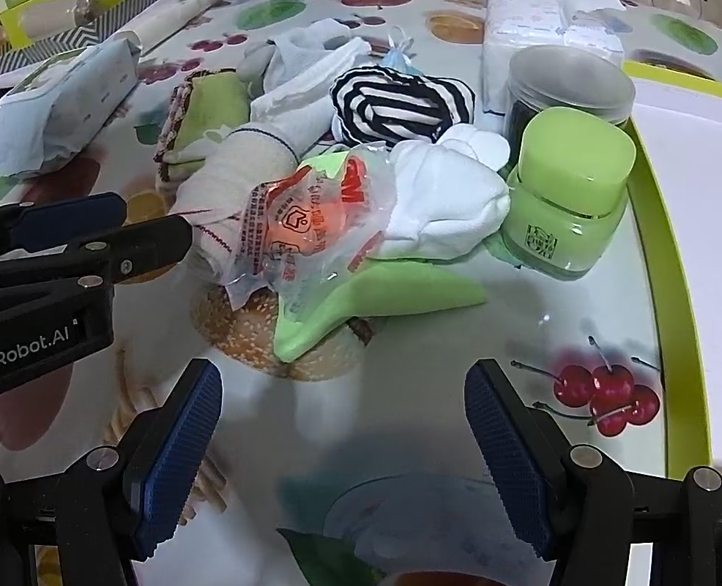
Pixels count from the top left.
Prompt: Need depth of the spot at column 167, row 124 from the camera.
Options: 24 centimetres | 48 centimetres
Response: 24 centimetres

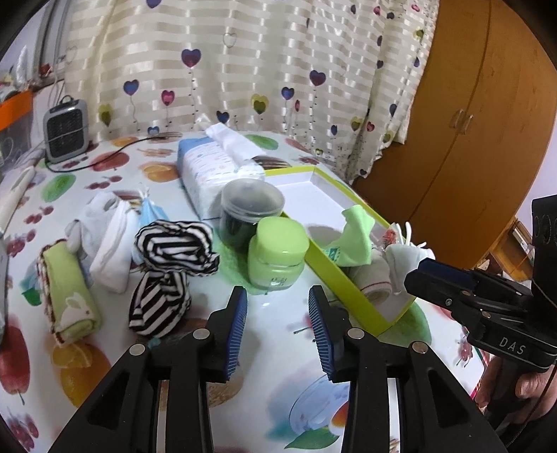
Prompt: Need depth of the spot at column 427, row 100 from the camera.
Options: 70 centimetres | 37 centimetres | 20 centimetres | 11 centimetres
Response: 70 centimetres

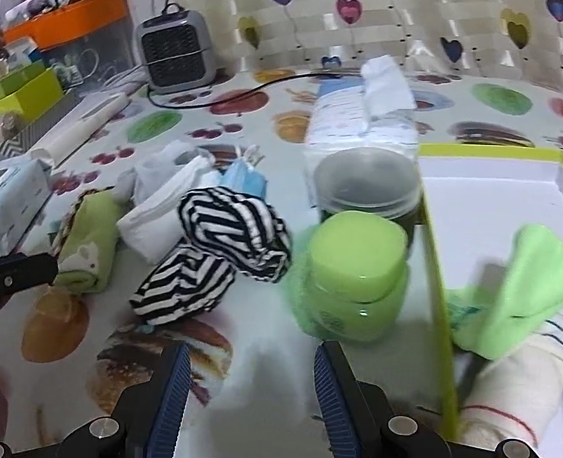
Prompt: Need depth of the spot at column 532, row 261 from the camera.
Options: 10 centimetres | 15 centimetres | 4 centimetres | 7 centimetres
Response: 15 centimetres

